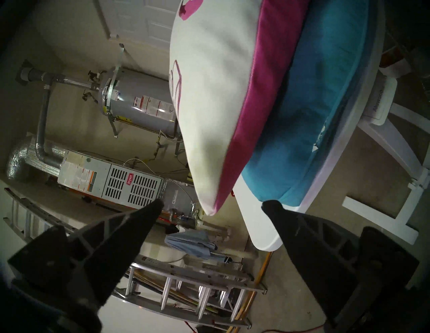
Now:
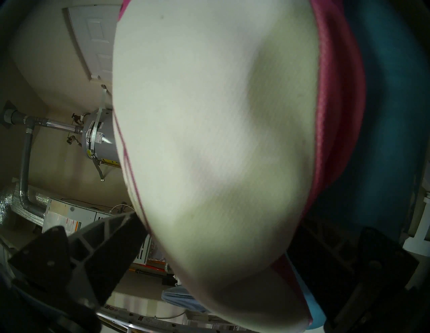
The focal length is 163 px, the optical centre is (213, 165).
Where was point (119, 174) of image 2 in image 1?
[132, 131]
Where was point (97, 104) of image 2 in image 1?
[114, 63]
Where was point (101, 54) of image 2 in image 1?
[122, 14]
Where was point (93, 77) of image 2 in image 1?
[112, 36]
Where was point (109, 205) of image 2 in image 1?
[123, 159]
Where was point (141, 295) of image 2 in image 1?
[146, 239]
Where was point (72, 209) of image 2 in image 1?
[88, 160]
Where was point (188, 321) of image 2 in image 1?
[184, 265]
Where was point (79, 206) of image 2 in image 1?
[94, 158]
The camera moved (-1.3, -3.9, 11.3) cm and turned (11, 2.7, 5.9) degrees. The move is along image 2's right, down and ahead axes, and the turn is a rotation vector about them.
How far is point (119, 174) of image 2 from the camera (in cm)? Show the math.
Same point in image 1: (132, 131)
Lens distortion: small
With the camera's turn undone = (132, 131) rotated by (-11, -2.7, -5.9) degrees = (122, 171)
Shift in x = 122 - 119 = 3 px, too small to triangulate
Depth ≈ 204.8 cm
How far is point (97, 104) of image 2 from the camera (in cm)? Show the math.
Same point in image 1: (114, 63)
Lens distortion: too large to triangulate
Depth ≈ 179.0 cm
